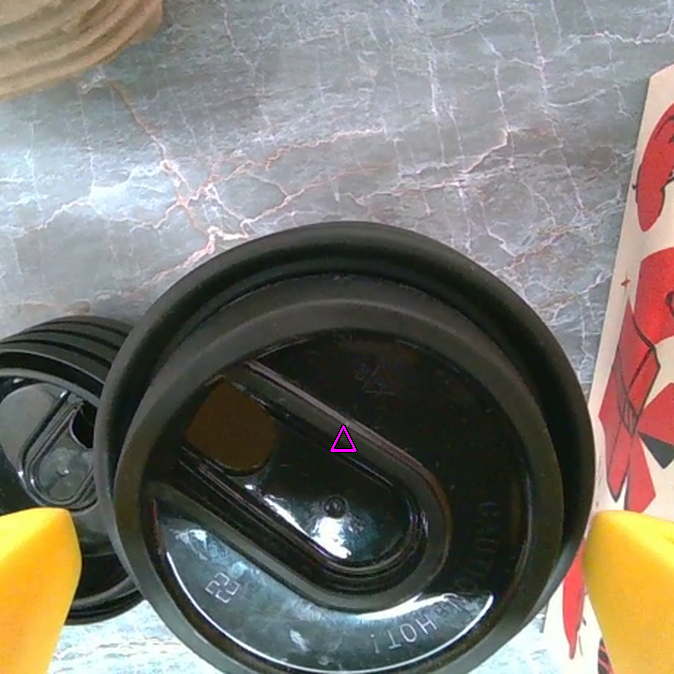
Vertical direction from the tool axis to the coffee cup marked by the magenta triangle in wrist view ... up
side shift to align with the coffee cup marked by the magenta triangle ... right 0.2 cm
